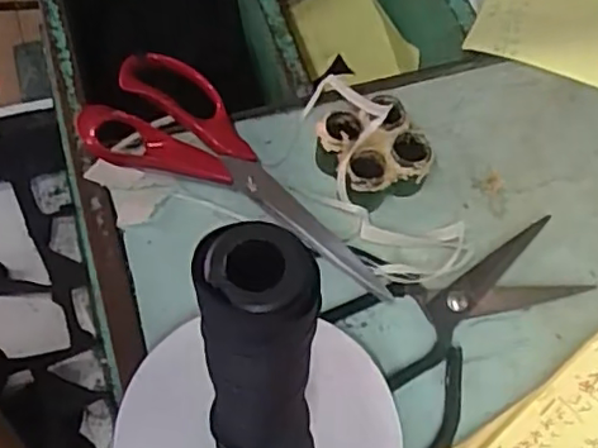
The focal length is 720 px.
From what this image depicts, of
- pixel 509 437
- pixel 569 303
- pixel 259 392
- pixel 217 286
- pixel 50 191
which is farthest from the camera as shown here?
pixel 50 191

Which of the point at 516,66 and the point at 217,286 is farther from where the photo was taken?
the point at 516,66

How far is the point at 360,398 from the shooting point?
36.0 centimetres

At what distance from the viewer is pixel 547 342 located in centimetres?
39.1

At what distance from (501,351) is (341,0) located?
1.429 feet

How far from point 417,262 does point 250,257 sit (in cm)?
21.3

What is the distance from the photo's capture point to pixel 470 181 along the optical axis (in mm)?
435

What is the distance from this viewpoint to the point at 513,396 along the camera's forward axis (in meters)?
0.37

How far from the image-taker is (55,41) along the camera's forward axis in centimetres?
48.0

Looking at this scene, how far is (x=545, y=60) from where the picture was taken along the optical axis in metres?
0.49

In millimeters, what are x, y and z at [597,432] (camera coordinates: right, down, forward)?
(148, 104, 360)

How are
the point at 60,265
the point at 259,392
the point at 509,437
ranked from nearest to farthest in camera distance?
the point at 259,392, the point at 509,437, the point at 60,265

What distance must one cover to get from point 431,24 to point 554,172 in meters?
0.19

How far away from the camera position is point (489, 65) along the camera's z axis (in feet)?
1.57

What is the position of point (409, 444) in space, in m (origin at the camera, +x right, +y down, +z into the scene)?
(0.055, 0.110, 0.358)

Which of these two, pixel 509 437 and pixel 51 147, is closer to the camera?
pixel 509 437

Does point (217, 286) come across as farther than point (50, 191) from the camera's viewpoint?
No

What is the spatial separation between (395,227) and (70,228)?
17.95 inches

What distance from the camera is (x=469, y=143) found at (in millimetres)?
445

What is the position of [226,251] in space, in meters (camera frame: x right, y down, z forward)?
(-0.021, 0.008, 0.206)

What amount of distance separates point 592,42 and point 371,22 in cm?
22.8

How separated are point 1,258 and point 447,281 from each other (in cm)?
52.5

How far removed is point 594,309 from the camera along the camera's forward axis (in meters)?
0.40
